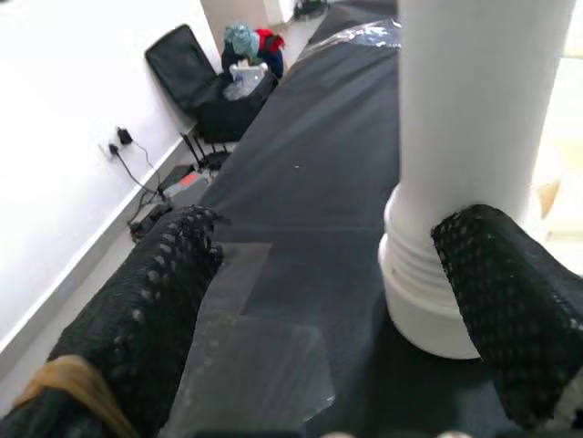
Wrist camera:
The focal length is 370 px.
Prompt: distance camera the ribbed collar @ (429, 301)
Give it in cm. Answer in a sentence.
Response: The ribbed collar @ (429, 301) appears at a camera distance of 11.3 cm.

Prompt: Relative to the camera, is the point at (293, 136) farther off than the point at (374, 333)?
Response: Yes

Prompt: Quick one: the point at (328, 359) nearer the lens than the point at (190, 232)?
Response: No

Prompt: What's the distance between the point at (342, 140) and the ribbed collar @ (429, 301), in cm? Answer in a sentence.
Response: The direct distance between the point at (342, 140) and the ribbed collar @ (429, 301) works out to 16.3 cm.

